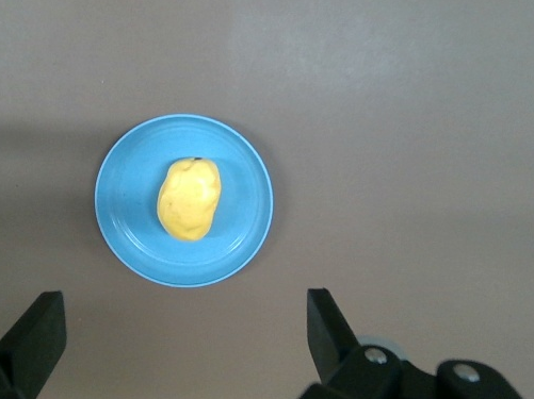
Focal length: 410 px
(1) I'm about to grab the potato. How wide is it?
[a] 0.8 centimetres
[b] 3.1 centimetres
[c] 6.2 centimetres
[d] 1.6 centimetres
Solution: c
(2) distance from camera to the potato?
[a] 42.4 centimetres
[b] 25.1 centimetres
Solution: a
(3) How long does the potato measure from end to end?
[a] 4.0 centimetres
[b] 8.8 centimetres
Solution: b
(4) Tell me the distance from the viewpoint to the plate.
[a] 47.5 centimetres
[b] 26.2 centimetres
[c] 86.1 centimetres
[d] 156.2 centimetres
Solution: a
